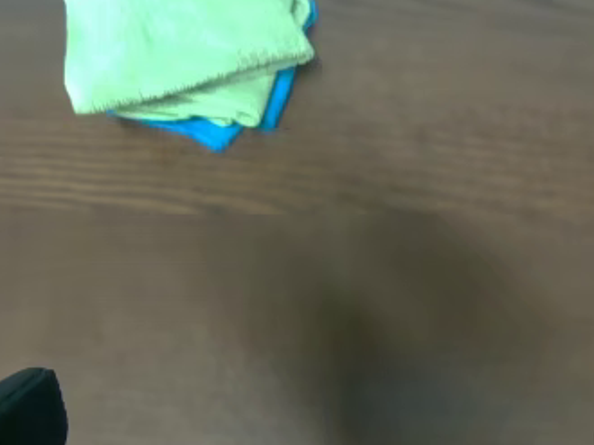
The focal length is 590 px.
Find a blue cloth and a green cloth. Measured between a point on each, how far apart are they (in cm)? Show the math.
Blue cloth: at (216, 136), depth: about 43.1 cm
Green cloth: at (188, 13), depth: about 40.7 cm
Offset in the image plane: about 8.5 cm
Depth offset = 43.1 - 40.7 = 2.4 cm
Distance = sqrt(offset in the image plane^2 + depth offset^2) = sqrt(8.5^2 + 2.4^2) = 8.8 cm
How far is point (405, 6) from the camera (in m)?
0.53
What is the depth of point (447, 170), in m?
0.43
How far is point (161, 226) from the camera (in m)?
0.41
